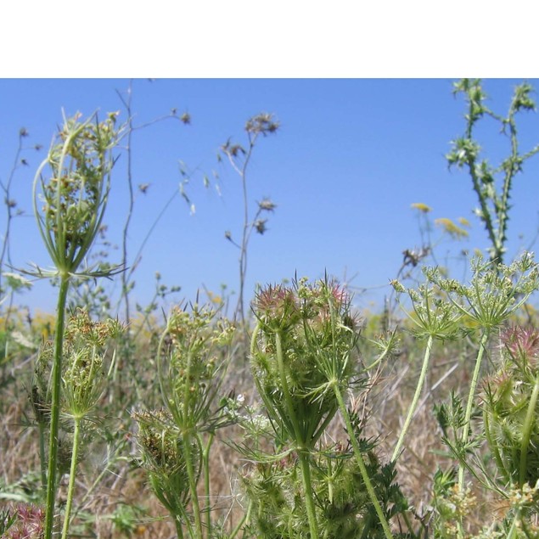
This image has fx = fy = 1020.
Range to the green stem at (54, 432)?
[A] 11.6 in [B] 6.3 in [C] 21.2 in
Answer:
[A]
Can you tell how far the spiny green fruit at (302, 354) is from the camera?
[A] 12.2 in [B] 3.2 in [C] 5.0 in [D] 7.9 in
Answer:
[A]
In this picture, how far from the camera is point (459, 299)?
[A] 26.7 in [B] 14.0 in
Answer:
[B]
